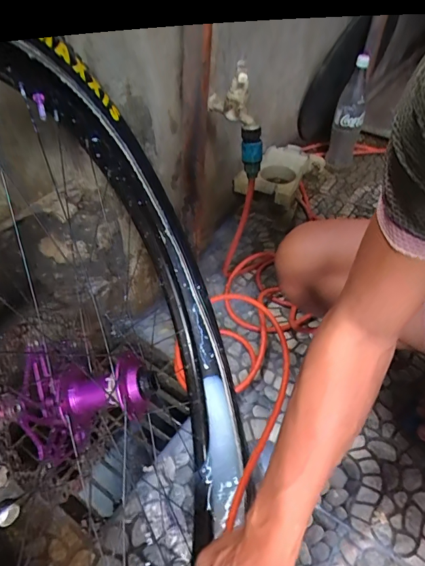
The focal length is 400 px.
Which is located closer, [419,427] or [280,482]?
[280,482]

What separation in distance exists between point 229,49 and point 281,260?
49.1 centimetres

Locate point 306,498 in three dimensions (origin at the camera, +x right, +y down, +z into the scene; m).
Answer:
(0.093, 0.214, 0.401)

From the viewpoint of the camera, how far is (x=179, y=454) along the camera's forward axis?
65.3 centimetres

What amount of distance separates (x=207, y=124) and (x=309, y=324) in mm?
442

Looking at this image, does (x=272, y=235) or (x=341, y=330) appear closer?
(x=341, y=330)

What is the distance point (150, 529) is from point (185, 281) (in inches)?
15.12

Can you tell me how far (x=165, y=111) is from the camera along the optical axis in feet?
2.166

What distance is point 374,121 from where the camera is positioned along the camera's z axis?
5.226ft

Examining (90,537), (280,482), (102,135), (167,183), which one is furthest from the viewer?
(167,183)

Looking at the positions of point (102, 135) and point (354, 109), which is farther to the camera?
point (354, 109)

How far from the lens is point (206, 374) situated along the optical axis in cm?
72.4

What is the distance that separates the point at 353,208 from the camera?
113.3 cm

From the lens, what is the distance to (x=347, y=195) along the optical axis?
1.186 meters

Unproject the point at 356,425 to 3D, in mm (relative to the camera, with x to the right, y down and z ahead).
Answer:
(150, 148, 420)

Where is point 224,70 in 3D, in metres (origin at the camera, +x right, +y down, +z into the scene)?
(0.023, -0.415, 0.791)

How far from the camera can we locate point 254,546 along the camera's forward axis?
397 mm

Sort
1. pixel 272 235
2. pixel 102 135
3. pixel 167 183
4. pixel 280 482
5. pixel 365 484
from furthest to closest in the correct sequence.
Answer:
pixel 272 235 → pixel 167 183 → pixel 365 484 → pixel 102 135 → pixel 280 482

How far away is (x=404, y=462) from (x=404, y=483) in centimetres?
3.3

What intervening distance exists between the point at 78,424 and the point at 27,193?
1.276ft

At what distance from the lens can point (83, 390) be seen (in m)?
0.387

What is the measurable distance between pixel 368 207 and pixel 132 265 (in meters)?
0.721

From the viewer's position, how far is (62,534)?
1.870ft
